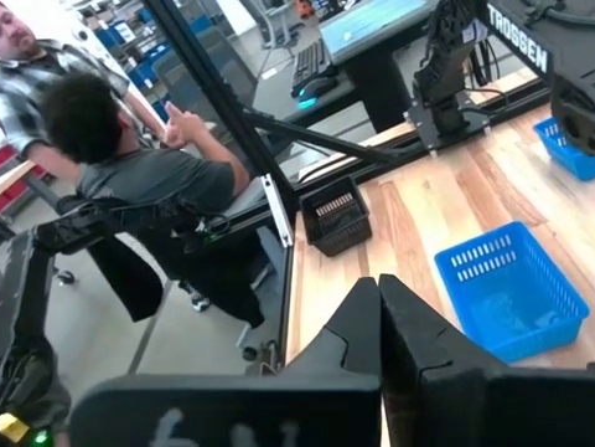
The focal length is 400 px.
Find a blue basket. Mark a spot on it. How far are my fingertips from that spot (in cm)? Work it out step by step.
Where the fingertips would meet: pixel (370, 294), depth ≈ 10.9 cm
Blue basket: pixel (522, 311), depth ≈ 46.1 cm
Forward = object depth - fingertip depth = 46.1 - 10.9 = 35.2 cm
Right of the fingertips ≈ 21.0 cm
Down from the fingertips ≈ 7.9 cm
Straight-line distance = √(forward² + right² + down²) = √(35.2² + 21.0² + 7.9²) = 41.7 cm
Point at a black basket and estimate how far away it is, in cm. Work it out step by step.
Position in the image: (335, 209)
Edges: (306, 232), (364, 204)
Span in pixels = √((364 - 306)² + (232 - 204)²) = 64 px
Physical span ≈ 12.1 cm
Depth = focal length × physical span / span in pixels = 400 × 12.1 / 64 = 75.6 cm
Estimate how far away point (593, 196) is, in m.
0.54
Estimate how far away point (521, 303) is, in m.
0.47
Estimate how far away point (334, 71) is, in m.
1.26
